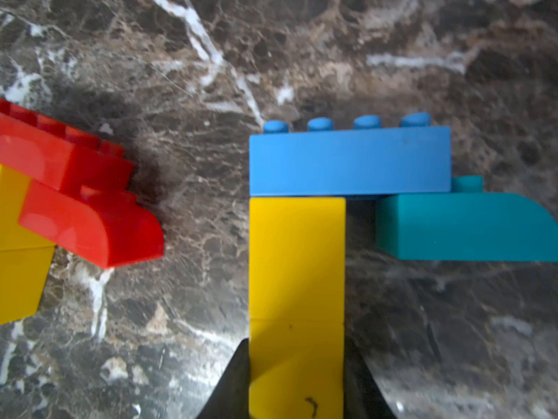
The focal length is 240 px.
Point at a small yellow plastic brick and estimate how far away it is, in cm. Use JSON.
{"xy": [296, 352], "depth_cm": 7.9}
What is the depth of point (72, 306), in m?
0.13
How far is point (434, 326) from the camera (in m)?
0.10
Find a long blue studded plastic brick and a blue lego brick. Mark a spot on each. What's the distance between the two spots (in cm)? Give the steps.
Long blue studded plastic brick: at (371, 159), depth ≈ 7.4 cm
Blue lego brick: at (461, 226), depth ≈ 7.1 cm
Offset across the image ≈ 3.3 cm
Depth offset = 7.4 − 7.1 = 0.3 cm
Distance = √(offset across the image² + depth offset²) = √(3.3² + 0.3²) = 3.3 cm
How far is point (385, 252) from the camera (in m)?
0.11
